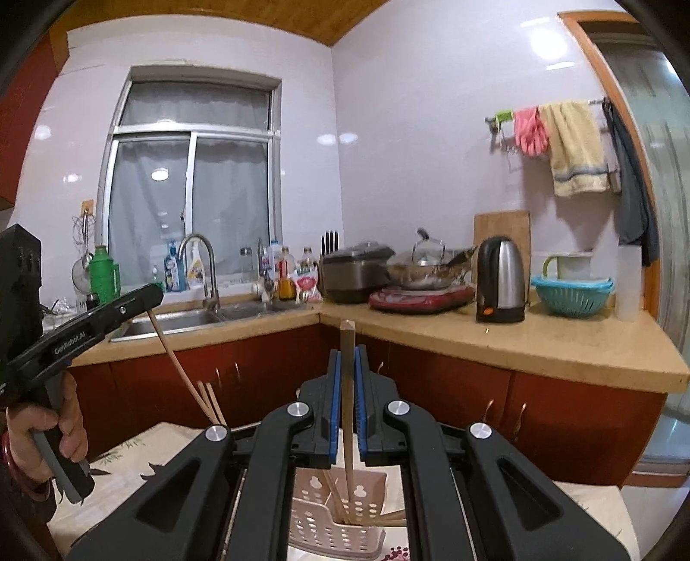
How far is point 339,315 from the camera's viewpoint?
92.0 cm

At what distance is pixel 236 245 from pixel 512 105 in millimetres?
1642

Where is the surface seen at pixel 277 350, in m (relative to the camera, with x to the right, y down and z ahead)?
(-0.245, 0.209, 0.901)

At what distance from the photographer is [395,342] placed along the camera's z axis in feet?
2.27

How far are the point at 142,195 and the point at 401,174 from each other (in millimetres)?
1512

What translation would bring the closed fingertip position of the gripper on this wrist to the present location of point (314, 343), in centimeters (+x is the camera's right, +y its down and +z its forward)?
(-12.4, 16.2, 86.4)

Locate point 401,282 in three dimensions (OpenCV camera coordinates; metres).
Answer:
(0.193, -0.029, 0.918)

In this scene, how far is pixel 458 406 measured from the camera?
54.2cm

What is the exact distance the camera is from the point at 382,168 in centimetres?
140.0

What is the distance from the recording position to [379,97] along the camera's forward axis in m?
1.31

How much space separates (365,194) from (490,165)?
81.5cm

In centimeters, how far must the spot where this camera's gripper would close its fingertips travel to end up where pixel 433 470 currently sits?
8.2

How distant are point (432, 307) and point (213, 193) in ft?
4.65

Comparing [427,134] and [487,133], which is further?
[427,134]

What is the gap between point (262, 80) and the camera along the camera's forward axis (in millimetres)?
1348

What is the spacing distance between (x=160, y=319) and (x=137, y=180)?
0.91m

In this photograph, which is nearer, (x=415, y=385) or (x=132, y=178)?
(x=415, y=385)

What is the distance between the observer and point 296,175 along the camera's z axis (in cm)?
152.7

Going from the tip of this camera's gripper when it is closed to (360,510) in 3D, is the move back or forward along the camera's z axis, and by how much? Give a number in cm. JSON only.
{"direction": "forward", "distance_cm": 11.4}

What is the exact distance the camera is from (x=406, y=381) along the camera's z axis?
68.0cm

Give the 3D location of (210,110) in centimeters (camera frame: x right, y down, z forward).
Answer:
(-93.3, -123.1, 131.8)

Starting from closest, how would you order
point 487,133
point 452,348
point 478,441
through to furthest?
point 478,441
point 452,348
point 487,133

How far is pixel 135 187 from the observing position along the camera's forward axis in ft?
3.65

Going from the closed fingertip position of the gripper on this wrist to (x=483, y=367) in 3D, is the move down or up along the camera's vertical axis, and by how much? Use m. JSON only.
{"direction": "down", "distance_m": 0.123}

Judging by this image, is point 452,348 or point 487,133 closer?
point 452,348

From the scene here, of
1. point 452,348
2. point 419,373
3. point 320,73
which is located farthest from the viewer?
point 320,73

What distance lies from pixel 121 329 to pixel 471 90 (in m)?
1.81
